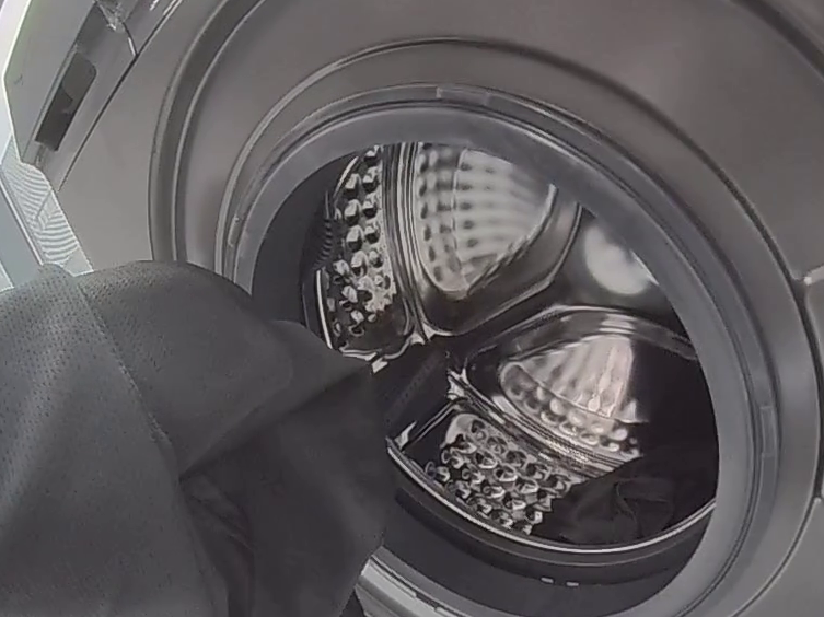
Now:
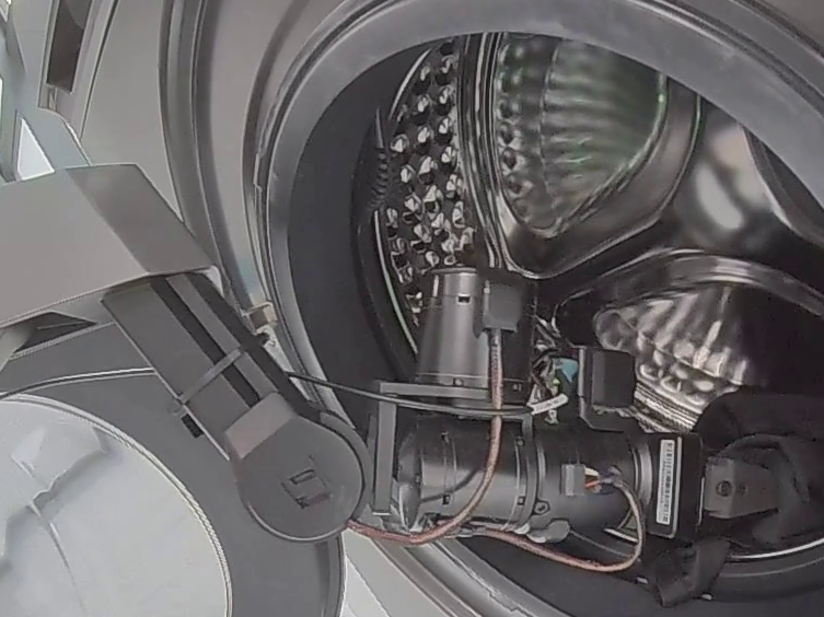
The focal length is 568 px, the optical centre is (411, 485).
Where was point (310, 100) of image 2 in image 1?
[284, 179]
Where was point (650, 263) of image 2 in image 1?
[546, 320]
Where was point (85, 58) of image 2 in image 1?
[79, 124]
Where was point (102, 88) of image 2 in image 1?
[92, 152]
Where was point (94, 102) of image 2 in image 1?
[80, 162]
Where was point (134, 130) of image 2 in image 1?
[117, 190]
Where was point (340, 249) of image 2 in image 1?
[289, 300]
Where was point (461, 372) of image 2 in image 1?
moved
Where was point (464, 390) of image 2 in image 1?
moved
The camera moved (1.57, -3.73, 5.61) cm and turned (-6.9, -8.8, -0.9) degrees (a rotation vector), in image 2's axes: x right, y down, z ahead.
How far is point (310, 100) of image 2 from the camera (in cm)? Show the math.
Match in image 1: (284, 179)
Lens distortion: too large to triangulate
Depth: about 17.9 cm
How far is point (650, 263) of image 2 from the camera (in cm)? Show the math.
Match in image 1: (546, 320)
Lens distortion: too large to triangulate
Depth: about 43.6 cm
